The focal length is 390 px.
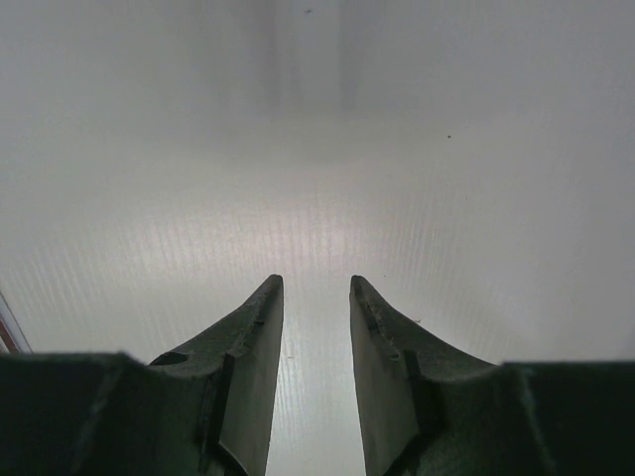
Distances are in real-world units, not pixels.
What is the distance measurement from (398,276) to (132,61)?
0.164 m

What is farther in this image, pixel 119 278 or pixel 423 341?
pixel 119 278

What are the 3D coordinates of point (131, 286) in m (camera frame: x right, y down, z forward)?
(-0.100, 0.026, 0.204)

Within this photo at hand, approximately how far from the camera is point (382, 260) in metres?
0.213

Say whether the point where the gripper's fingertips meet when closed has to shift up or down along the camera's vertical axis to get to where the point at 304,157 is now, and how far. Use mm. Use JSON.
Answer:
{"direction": "up", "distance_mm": 54}

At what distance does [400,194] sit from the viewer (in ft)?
0.637

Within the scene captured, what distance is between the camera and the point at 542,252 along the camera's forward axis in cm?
22.3

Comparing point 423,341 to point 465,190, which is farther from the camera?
point 465,190

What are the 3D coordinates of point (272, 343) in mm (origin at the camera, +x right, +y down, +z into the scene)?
(-13, 27, 100)

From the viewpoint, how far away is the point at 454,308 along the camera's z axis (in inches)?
9.33

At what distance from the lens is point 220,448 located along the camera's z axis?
5.9cm

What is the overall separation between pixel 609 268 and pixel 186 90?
0.843 feet

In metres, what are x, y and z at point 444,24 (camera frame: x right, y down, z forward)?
(0.051, -0.088, 0.158)

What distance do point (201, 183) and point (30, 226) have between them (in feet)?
0.277

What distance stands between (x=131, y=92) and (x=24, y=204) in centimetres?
7.6

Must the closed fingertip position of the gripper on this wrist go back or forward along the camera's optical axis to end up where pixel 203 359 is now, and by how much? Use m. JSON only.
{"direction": "back", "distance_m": 0.077}

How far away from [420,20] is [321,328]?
0.549 ft

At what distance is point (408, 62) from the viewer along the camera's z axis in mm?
164

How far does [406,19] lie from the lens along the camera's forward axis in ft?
0.509

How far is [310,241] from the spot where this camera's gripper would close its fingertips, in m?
0.055

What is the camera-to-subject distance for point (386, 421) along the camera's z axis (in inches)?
2.66

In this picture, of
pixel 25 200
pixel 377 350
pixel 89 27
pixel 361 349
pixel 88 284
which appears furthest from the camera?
pixel 88 284

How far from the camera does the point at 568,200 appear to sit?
20.7cm

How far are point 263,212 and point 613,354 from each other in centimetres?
27.2

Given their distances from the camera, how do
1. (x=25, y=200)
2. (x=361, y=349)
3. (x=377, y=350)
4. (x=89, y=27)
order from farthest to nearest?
(x=25, y=200)
(x=89, y=27)
(x=361, y=349)
(x=377, y=350)

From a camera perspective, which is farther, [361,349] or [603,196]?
[603,196]

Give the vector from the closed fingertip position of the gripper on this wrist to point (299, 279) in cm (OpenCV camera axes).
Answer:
(-1.0, 0.6, 6.4)
